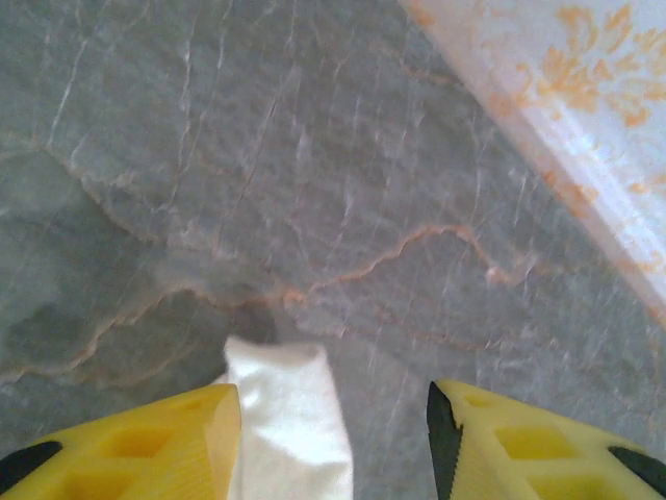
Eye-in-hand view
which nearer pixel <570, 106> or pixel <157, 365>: pixel <157, 365>
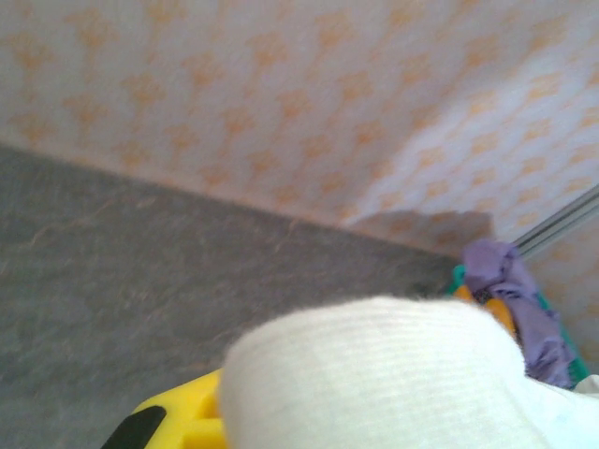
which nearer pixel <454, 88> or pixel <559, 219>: pixel <454, 88>
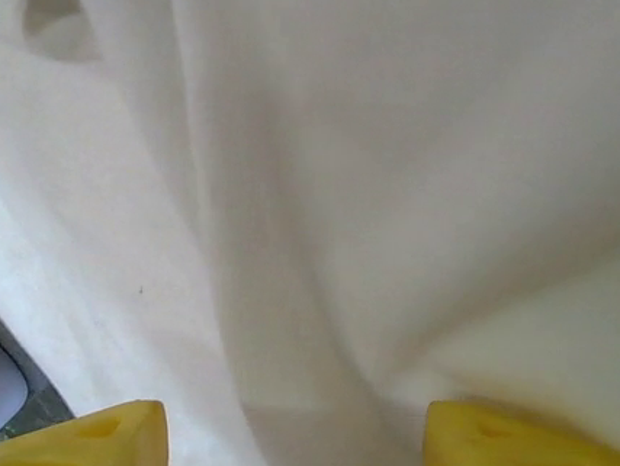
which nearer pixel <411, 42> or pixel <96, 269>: pixel <411, 42>
